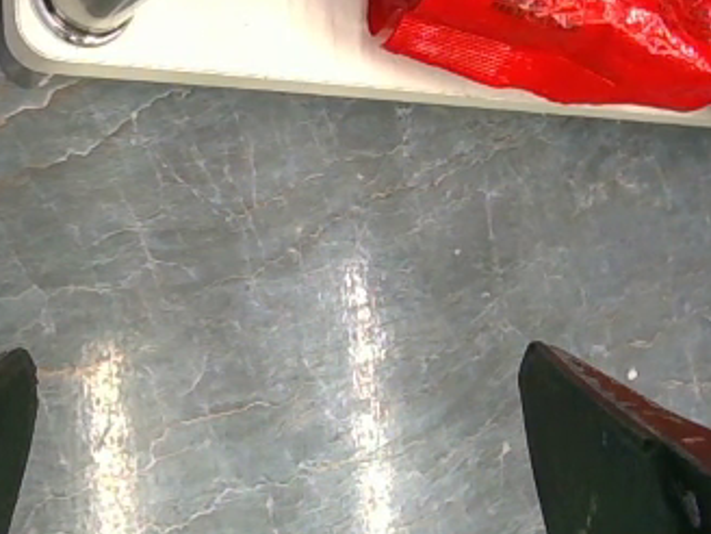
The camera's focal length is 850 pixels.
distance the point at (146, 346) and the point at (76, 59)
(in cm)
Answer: ~11.6 cm.
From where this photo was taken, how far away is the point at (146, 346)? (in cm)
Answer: ~30.9 cm.
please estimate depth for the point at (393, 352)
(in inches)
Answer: ~14.8 in.
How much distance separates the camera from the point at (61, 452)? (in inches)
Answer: ~11.4 in.
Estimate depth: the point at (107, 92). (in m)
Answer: ~0.305 m.
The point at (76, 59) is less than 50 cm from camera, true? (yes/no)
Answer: Yes.
